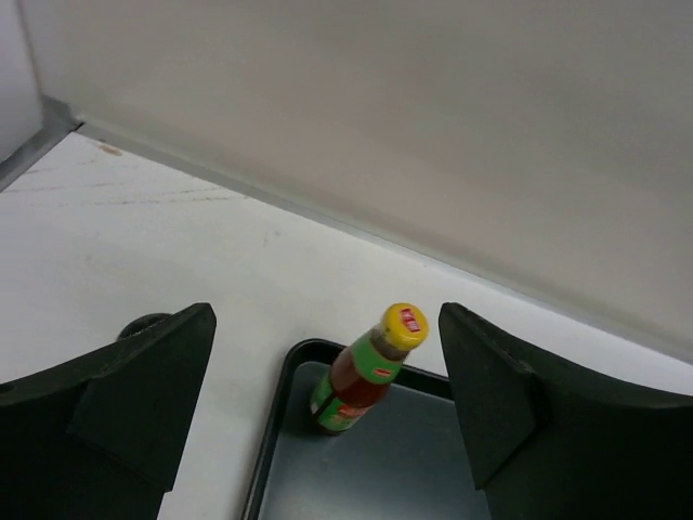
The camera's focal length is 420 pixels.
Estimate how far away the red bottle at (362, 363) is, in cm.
33.2
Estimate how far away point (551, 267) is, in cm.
58.9
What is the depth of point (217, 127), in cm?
54.0
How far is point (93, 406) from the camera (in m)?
0.079
